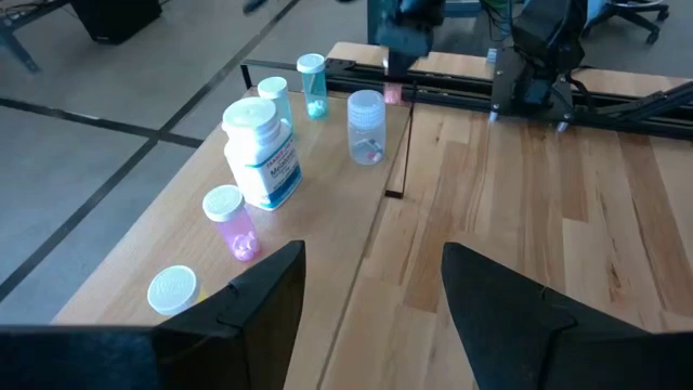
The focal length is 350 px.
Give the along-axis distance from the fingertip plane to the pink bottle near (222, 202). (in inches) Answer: About 5 inches.
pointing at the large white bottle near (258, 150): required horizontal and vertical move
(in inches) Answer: Left: 3 inches, then up: 0 inches.
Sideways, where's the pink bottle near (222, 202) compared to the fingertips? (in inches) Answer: Left: 4 inches.
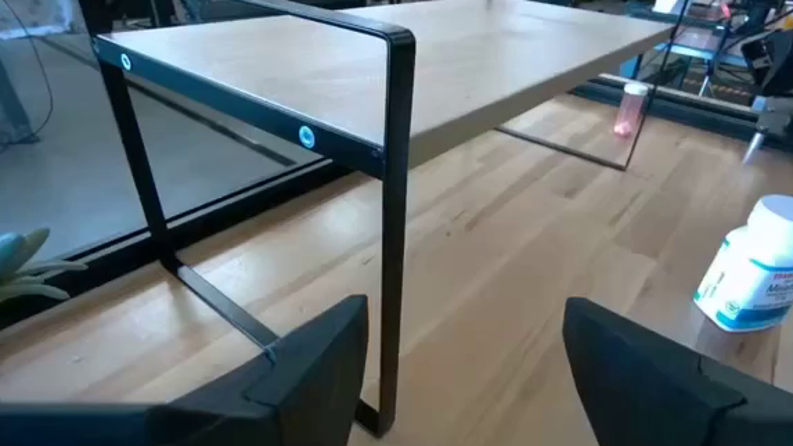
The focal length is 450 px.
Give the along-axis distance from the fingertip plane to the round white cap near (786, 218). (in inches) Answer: About 6 inches.
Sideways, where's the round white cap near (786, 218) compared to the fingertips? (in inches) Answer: Right: 7 inches.
